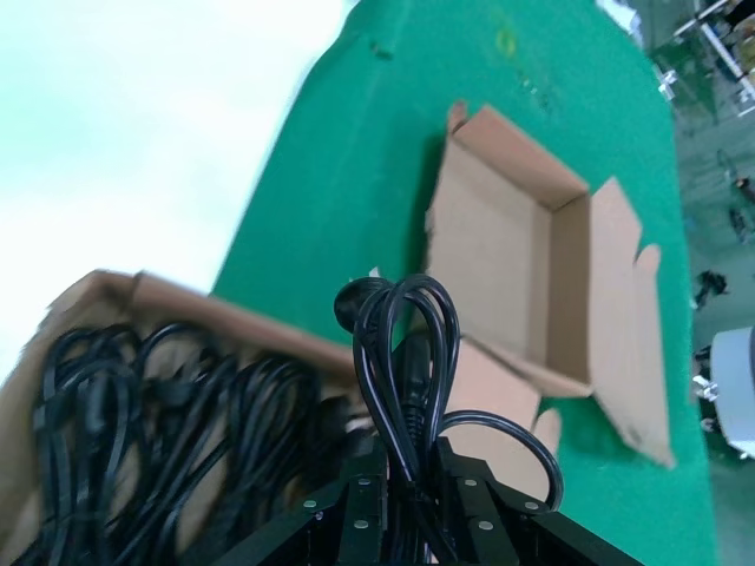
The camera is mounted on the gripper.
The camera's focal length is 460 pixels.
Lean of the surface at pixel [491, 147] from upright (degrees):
7°
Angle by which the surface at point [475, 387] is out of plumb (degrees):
61°
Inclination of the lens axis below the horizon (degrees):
53°
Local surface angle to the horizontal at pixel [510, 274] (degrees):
1°
